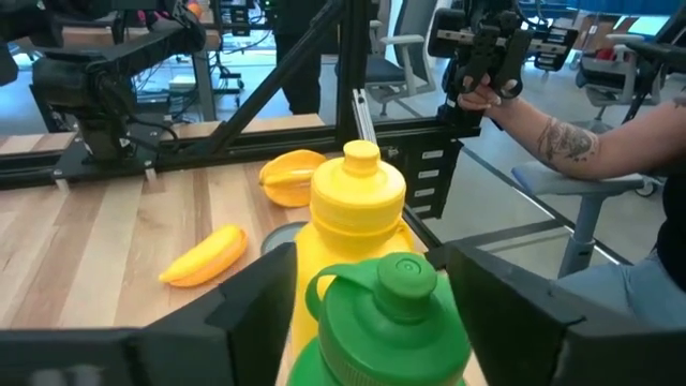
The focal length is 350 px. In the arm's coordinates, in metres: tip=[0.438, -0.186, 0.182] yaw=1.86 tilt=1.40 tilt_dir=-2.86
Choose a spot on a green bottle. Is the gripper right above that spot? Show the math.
Green bottle: pixel (388, 312)
Spot straight below the gripper: (375, 273)
Gap right in the picture: about 0.003 m
Gap up in the picture: about -0.014 m
Picture right, in the arm's axes = (cos(yaw), sin(yaw)) = (cos(1.86), sin(1.86)) = (-0.285, 0.958)
Picture up, in the arm's axes = (-sin(yaw), cos(yaw)) = (-0.958, -0.285)
Move = gap right * picture right + gap up * picture up = 0.003 * (-0.285, 0.958) + (-0.014) * (-0.958, -0.285) = (0.013, 0.007) m
Goal = tip + move = (0.438, -0.186) + (0.013, 0.007) = (0.451, -0.179) m
Length of the move = sqrt(0.013^2 + 0.007^2) = 0.015 m
Lined up (within 0.02 m)? 0.015 < 0.02, so yes
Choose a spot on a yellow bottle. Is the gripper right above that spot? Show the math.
Yellow bottle: pixel (354, 216)
Spot straight below the gripper: (375, 273)
Gap right in the picture: about -0.005 m
Gap up in the picture: about 0.050 m
Picture right, in the arm's axes = (cos(yaw), sin(yaw)) = (cos(1.86), sin(1.86)) = (-0.285, 0.958)
Picture up, in the arm's axes = (-sin(yaw), cos(yaw)) = (-0.958, -0.285)
Move = gap right * picture right + gap up * picture up = -0.005 * (-0.285, 0.958) + 0.050 * (-0.958, -0.285) = (-0.046, -0.019) m
Goal = tip + move = (0.438, -0.186) + (-0.046, -0.019) = (0.392, -0.205) m
Length of the move = sqrt((-0.046)^2 + (-0.019)^2) = 0.050 m
Lined up (within 0.02 m)? 0.050 >= 0.02, so no
